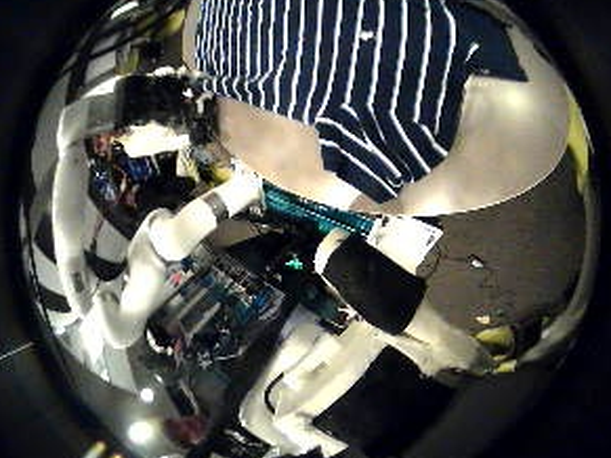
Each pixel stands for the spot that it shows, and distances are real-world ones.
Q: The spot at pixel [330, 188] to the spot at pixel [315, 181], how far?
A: Around 3.0 cm
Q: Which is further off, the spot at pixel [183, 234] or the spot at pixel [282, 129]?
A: The spot at pixel [183, 234]
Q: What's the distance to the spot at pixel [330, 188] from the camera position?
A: Around 27.0 cm
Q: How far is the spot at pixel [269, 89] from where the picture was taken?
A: Around 19.6 cm
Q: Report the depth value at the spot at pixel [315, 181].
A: Around 27.8 cm
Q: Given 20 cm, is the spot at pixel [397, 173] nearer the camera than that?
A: Yes
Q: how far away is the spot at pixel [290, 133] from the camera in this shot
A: Around 24.2 cm
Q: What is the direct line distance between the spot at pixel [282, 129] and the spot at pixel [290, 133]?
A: Around 1.9 cm
